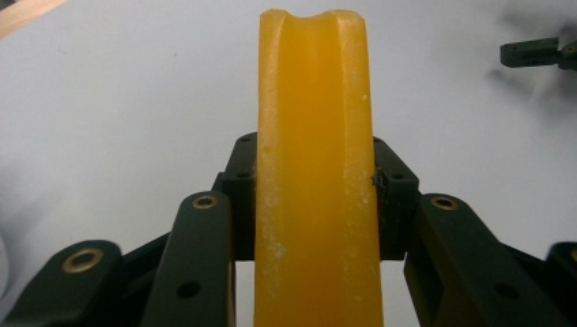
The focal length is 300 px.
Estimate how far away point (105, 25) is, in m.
0.29
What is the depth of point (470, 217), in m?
0.07
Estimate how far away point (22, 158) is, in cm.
23.2
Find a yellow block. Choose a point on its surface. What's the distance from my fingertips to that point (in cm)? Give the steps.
Where the fingertips would meet: at (301, 150), depth ≈ 10.8 cm
Yellow block: at (317, 275), depth ≈ 7.3 cm
Forward = object depth - fingertip depth = 7.3 - 10.8 = -3.5 cm
Right of the fingertips ≈ 0.2 cm
Down from the fingertips ≈ 3.2 cm
Distance = sqrt(forward^2 + right^2 + down^2) = sqrt((-3.5)^2 + 0.2^2 + 3.2^2) = 4.7 cm
